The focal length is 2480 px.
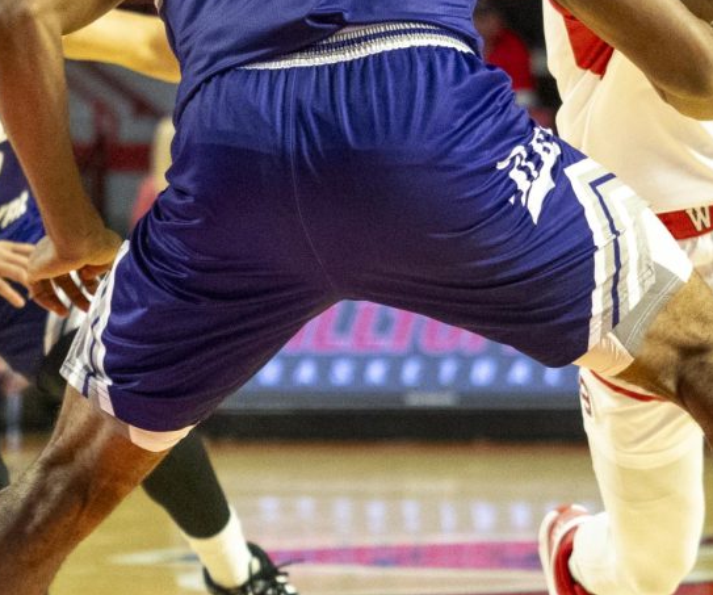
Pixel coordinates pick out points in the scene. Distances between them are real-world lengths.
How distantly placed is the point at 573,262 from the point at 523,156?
0.16 metres

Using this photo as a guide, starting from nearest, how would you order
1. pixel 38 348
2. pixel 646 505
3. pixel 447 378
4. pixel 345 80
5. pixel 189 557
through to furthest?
pixel 345 80 < pixel 646 505 < pixel 38 348 < pixel 189 557 < pixel 447 378

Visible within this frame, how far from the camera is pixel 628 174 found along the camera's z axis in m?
4.74

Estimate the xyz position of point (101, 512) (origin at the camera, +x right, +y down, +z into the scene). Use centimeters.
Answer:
(-38, 32, 375)

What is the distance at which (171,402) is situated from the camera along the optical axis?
3580 mm

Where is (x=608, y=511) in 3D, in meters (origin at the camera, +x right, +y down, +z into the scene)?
(0.51, 0.44, 5.04)

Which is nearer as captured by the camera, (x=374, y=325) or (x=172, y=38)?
(x=172, y=38)

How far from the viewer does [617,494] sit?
4.90 meters

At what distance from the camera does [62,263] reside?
147 inches

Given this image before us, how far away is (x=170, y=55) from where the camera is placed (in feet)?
17.9

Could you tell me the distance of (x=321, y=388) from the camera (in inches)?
581

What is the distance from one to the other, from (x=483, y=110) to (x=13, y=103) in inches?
26.5

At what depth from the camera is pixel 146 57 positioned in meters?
5.49

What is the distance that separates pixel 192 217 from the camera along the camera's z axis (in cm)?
348

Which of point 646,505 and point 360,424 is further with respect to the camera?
point 360,424

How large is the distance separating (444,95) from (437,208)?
165 mm

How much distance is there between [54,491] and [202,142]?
1.97ft

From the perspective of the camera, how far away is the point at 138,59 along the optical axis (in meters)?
5.52

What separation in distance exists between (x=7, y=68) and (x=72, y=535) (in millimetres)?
708

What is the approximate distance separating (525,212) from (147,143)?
1340 centimetres

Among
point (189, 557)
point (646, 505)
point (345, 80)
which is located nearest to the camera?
point (345, 80)

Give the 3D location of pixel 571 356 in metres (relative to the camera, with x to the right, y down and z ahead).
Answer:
(0.31, 0.08, 3.52)

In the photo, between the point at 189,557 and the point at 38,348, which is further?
the point at 189,557
